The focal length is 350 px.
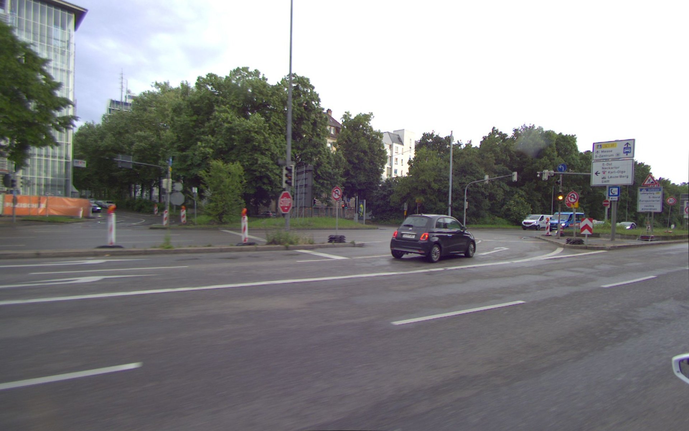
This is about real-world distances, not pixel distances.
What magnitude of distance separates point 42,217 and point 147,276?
99.6 feet

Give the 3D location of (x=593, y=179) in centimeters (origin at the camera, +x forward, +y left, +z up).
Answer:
(2242, -1564, 235)

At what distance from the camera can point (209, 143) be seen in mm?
34941

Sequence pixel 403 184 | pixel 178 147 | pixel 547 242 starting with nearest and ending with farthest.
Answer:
pixel 547 242, pixel 178 147, pixel 403 184

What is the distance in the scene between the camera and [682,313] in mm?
5586

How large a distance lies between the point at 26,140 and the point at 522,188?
192 ft

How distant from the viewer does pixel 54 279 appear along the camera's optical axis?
6.38m

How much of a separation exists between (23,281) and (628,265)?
1471 centimetres

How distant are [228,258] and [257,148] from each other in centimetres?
2696

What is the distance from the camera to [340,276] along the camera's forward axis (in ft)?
25.4

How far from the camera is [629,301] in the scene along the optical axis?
626 centimetres

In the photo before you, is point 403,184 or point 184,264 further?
point 403,184

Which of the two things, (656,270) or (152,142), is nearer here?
(656,270)

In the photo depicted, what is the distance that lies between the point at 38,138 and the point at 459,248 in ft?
94.6

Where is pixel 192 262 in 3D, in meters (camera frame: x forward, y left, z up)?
(8.90, 3.89, -1.07)

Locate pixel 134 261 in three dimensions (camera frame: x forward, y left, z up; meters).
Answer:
(8.76, 5.27, -1.02)

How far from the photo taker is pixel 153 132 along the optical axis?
6170 centimetres

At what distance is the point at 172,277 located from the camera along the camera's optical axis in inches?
274

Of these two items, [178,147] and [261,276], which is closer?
[261,276]

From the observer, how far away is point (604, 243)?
16.6 metres

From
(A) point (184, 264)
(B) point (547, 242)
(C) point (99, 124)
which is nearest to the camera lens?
(A) point (184, 264)

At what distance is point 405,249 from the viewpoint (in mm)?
10676

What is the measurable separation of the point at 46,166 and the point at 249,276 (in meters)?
45.8
